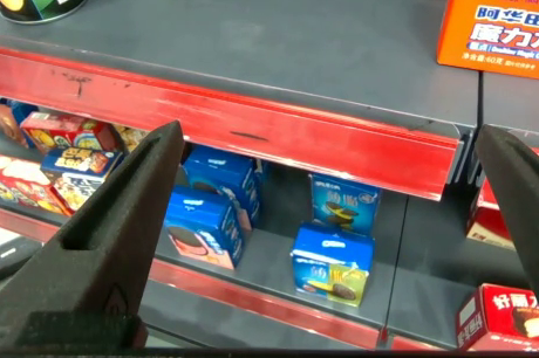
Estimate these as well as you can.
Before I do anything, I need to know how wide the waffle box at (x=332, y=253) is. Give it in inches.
3.7
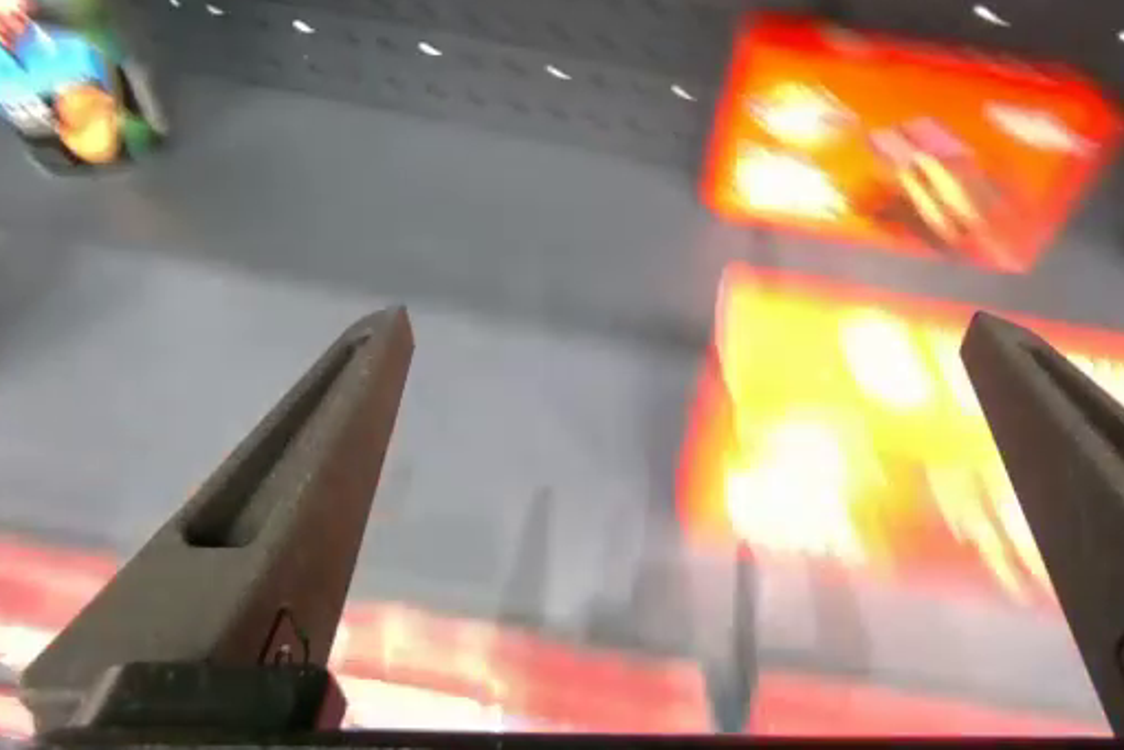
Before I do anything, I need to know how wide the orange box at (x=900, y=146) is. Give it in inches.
4.4
